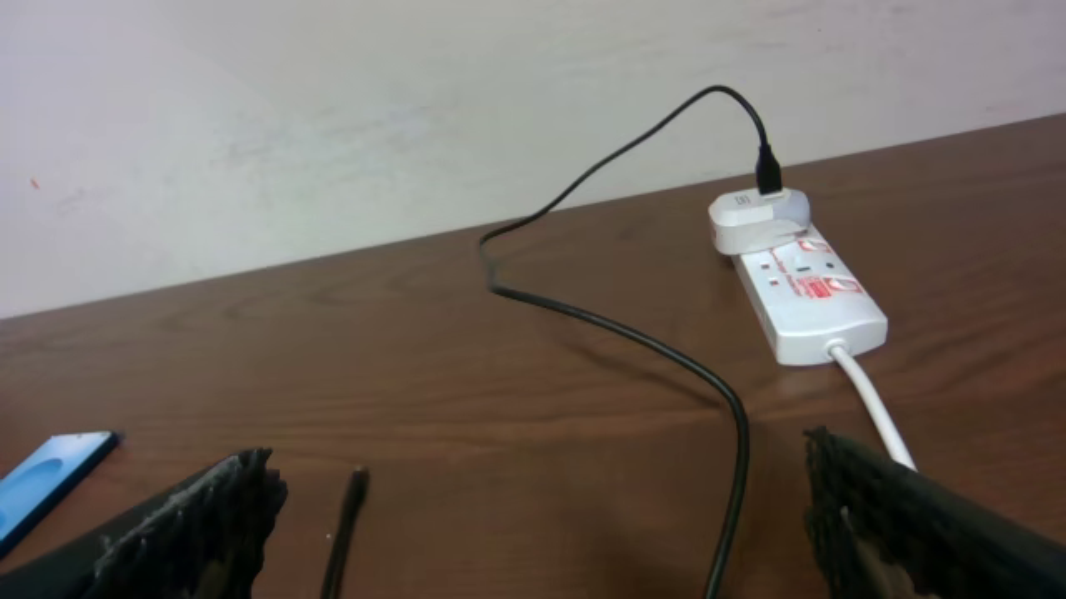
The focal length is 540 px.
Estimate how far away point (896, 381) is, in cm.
29.9
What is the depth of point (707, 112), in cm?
55.7
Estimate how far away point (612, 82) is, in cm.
54.7
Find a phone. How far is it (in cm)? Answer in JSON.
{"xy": [42, 480], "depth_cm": 40.9}
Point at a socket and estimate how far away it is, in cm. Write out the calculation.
Position in the image: (820, 313)
Edge pixels: (759, 321), (855, 280)
Apparent span = √((855 - 759)² + (321 - 280)²) = 104 px
True span ≈ 6.7 cm
Depth = focal length × true span / apparent span = 540 × 6.7 / 104 = 34.8 cm
